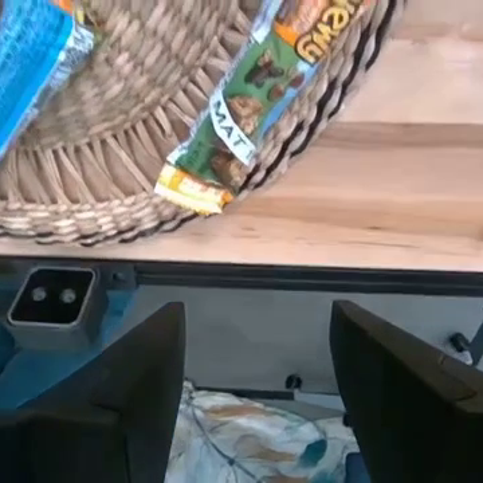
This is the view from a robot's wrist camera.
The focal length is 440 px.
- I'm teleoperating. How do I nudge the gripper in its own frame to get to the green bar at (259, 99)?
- Move 7 mm to the right, 48 mm up and 94 mm forward.
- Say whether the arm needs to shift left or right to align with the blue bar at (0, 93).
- Left, judging by the image.
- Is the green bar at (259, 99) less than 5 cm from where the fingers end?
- No.
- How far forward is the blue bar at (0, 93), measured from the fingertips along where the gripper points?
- About 97 mm.
